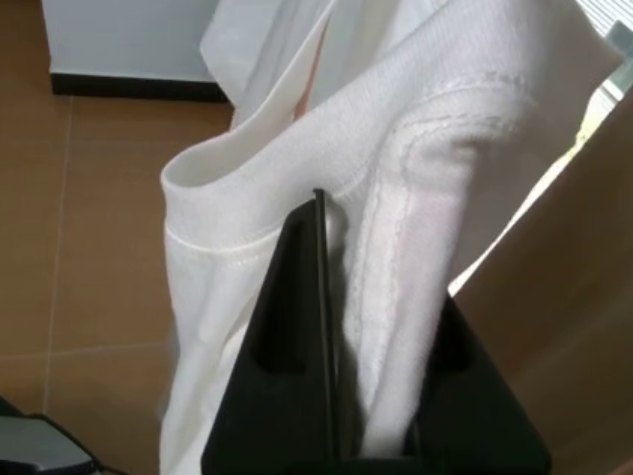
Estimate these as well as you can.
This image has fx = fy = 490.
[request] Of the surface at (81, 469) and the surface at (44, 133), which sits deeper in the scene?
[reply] surface at (44, 133)
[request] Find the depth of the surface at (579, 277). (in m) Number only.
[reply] 0.748
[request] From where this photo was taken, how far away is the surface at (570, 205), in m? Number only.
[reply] 0.729
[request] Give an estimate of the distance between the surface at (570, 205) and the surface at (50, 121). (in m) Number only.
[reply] 1.637
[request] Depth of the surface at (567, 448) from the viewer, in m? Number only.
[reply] 0.785
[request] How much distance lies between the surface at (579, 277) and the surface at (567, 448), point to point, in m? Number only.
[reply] 0.285
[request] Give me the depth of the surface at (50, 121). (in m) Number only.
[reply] 1.650
